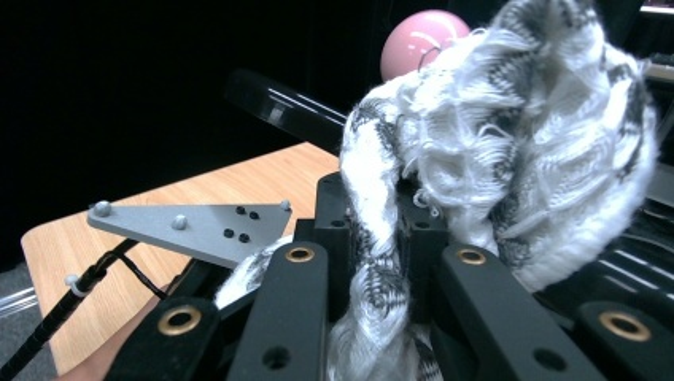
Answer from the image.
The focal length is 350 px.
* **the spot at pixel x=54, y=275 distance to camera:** 37 centimetres
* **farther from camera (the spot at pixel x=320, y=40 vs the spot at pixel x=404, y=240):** The spot at pixel x=320, y=40
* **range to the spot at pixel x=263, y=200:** 50 centimetres
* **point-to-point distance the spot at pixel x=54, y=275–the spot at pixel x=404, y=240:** 43 centimetres
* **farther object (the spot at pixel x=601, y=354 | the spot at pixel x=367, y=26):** The spot at pixel x=367, y=26
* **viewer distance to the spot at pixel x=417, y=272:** 8 centimetres
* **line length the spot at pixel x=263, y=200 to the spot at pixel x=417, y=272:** 43 centimetres
